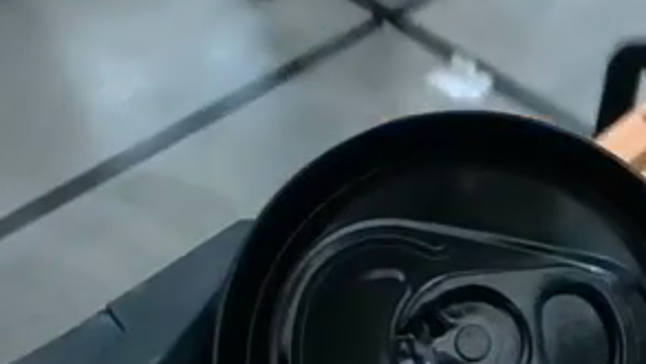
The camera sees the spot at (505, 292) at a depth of 8 cm.
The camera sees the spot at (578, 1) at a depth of 224 cm.
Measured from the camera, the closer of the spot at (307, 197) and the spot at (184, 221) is the spot at (307, 197).
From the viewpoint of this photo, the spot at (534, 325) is 8 cm away.
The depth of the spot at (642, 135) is 34 cm.
